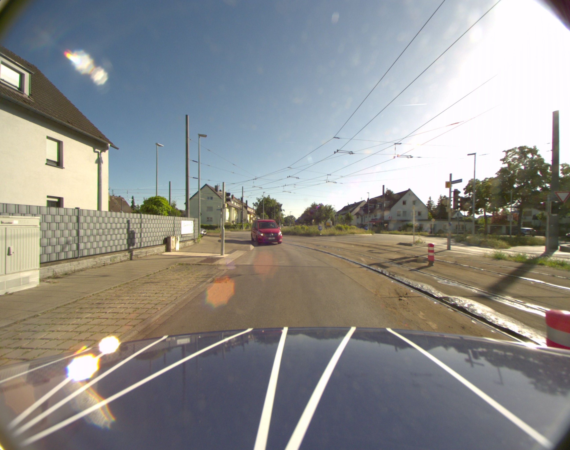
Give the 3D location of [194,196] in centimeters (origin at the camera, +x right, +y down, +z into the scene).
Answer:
(-2410, -803, 5265)

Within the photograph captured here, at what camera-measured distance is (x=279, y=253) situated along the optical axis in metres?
11.6

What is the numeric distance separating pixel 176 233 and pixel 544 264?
16.5m

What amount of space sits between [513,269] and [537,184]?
33.8 metres

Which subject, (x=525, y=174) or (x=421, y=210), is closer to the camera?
(x=525, y=174)

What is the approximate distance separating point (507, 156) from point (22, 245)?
159 feet

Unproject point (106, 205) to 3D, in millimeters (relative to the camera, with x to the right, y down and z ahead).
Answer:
(-11778, -1427, 13111)

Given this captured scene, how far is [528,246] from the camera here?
16285mm

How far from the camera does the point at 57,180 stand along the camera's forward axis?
406 inches

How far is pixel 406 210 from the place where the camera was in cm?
5032

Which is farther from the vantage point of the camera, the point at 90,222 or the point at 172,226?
the point at 172,226

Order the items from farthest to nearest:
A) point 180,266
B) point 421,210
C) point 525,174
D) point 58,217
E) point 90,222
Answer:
1. point 421,210
2. point 525,174
3. point 180,266
4. point 90,222
5. point 58,217

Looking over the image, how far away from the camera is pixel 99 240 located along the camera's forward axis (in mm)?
6572

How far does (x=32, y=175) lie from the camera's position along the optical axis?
30.5 ft

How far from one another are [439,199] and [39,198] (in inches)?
3752

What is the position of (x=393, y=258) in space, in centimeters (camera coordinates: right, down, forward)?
(511, 150, 955)

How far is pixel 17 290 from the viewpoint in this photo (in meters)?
4.19

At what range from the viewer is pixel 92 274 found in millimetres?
6121

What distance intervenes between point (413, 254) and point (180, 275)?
433 inches

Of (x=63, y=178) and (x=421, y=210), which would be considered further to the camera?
(x=421, y=210)

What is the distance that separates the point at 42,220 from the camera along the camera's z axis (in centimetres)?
500

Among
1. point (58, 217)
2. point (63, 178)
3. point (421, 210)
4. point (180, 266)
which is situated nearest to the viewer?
point (58, 217)

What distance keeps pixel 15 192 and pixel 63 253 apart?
6.92 m
